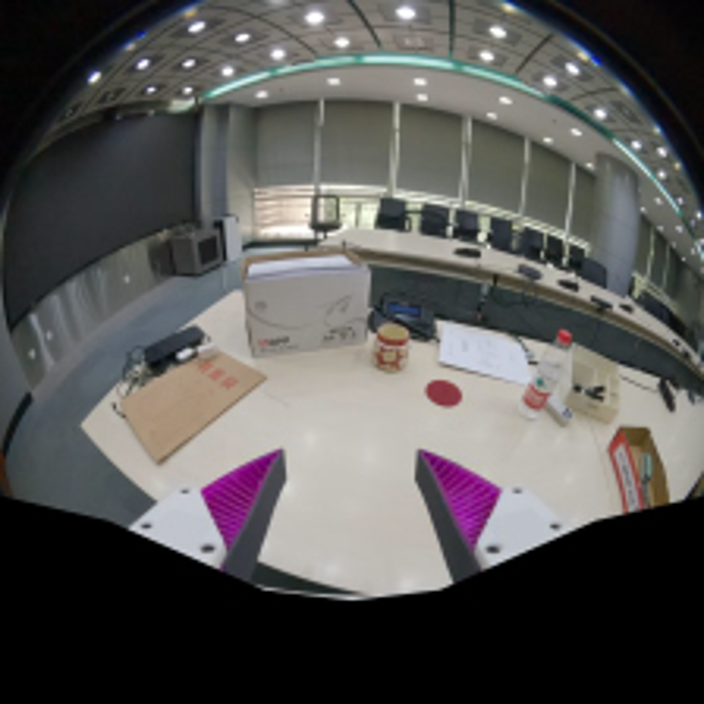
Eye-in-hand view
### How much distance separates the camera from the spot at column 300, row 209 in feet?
The spot at column 300, row 209 has a depth from the camera of 15.1 feet.

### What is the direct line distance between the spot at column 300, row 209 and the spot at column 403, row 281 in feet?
The actual distance between the spot at column 300, row 209 and the spot at column 403, row 281 is close to 11.7 feet.

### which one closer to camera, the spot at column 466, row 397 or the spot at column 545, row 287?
Of the spot at column 466, row 397 and the spot at column 545, row 287, the camera is closer to the spot at column 466, row 397.

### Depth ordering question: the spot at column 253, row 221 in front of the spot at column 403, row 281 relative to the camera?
no

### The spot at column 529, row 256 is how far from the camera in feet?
The distance between the camera and the spot at column 529, row 256 comes out to 13.7 feet.

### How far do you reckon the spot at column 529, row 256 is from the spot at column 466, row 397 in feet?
The segment joining the spot at column 529, row 256 and the spot at column 466, row 397 has a length of 16.6 feet.

